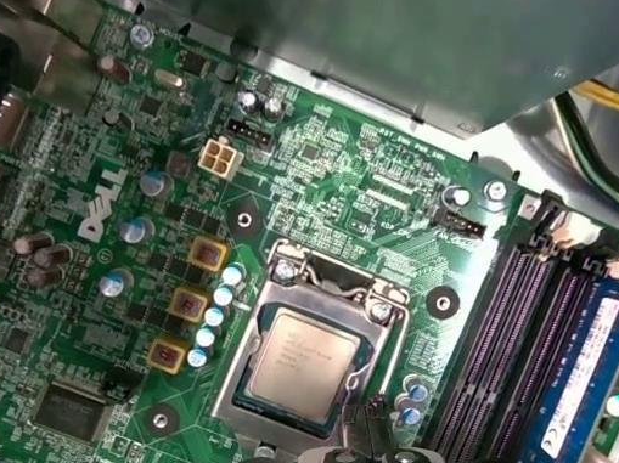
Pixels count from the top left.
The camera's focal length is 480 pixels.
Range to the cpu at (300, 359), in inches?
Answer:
6.4 inches
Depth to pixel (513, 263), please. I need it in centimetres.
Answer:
16.4 centimetres
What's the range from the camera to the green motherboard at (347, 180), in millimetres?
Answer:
168 millimetres
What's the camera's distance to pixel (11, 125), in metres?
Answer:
0.164 metres
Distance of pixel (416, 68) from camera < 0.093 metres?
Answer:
no
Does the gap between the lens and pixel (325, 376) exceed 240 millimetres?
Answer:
no
